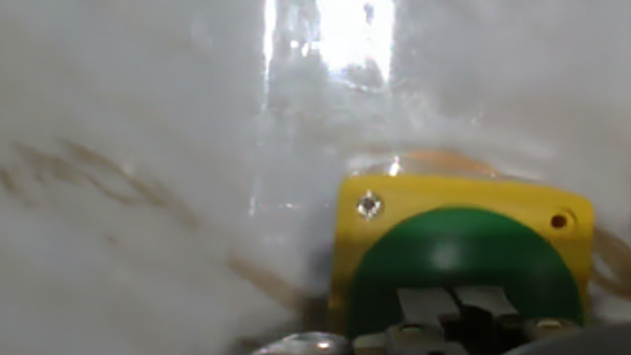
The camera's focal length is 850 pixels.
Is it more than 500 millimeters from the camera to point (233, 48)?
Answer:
nope
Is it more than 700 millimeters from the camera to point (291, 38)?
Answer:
nope
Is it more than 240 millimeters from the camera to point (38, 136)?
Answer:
yep
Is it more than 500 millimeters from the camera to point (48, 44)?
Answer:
nope
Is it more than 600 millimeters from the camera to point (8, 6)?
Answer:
nope
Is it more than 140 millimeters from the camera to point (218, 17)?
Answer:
yep
